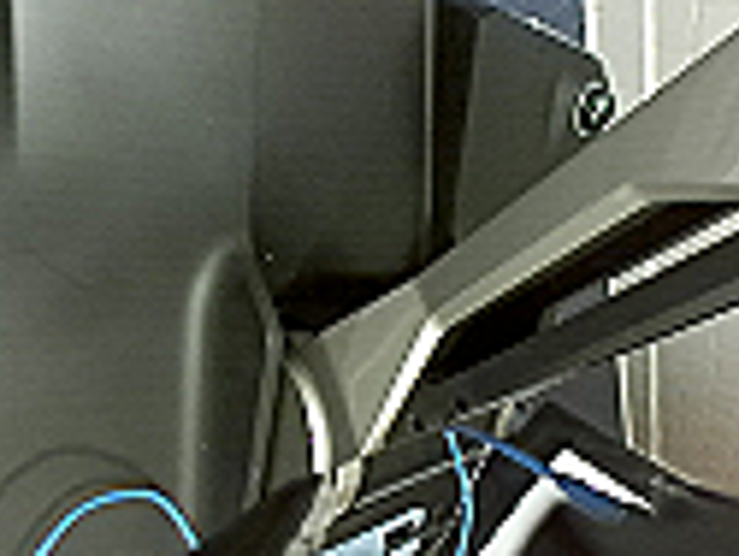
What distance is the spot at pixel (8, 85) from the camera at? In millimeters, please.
Depth: 242 mm.
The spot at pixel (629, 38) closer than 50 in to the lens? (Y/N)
Y
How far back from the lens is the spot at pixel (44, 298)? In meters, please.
It's 0.270 m away.
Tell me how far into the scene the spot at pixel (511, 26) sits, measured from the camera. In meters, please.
0.448 m or so.
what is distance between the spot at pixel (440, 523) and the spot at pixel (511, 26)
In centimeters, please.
approx 48.0 cm
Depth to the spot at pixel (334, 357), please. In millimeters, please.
Looks like 313 mm.
